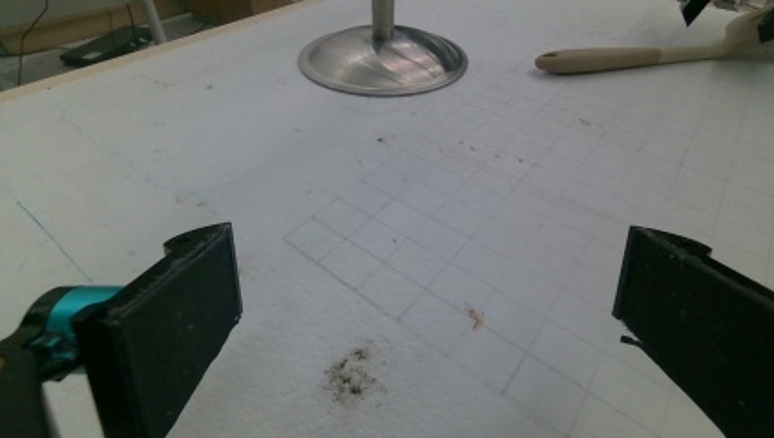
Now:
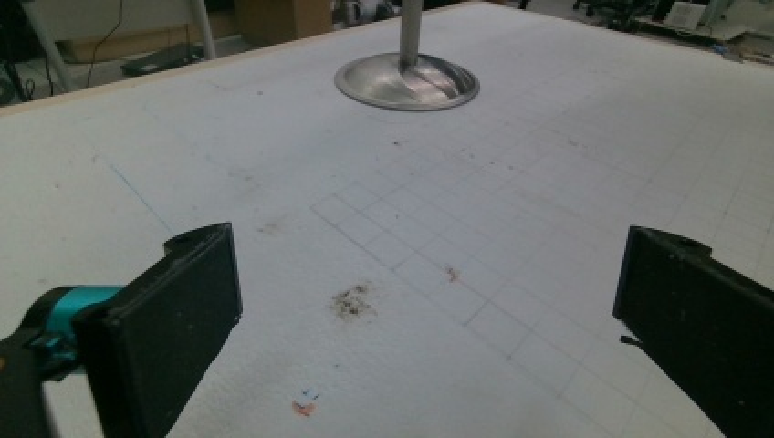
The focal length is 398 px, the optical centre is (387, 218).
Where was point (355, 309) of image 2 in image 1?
[356, 386]
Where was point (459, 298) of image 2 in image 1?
[488, 353]
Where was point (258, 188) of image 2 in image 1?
[214, 218]
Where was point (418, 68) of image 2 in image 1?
[395, 43]
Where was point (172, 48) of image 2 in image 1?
[116, 32]
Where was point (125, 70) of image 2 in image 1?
[65, 60]
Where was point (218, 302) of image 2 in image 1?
on the gripper
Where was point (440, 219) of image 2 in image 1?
[448, 240]
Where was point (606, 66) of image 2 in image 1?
[602, 26]
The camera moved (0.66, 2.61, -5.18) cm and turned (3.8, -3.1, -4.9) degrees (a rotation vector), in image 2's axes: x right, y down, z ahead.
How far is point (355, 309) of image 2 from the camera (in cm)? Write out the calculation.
In image 1: (356, 386)
Lens distortion: small
With the camera's turn undone = (356, 386) rotated by (-3.8, 3.1, 4.9) degrees = (361, 415)
Parallax in y = 415 - 309 = 106 px
Pixels from centre = 415 - 218 = 197 px
Depth = (focal length * move down - pixels from centre * move ahead) / parallax = (398 * 2.61 - 197 * (-5.18)) / 106 = (1038.78 - (-1020.46)) / 106 = 2059.24 / 106 = 19.4 cm
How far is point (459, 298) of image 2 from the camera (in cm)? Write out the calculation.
In image 1: (488, 353)
Lens distortion: small
With the camera's turn undone = (488, 353) rotated by (-3.8, 3.1, 4.9) degrees = (501, 395)
Parallax in y = 395 - 298 = 97 px
Pixels from centre = 395 - 218 = 177 px
Depth = (focal length * move down - pixels from centre * move ahead) / parallax = (398 * 2.61 - 177 * (-5.18)) / 97 = (1038.78 - (-916.86)) / 97 = 1955.64 / 97 = 20.2 cm
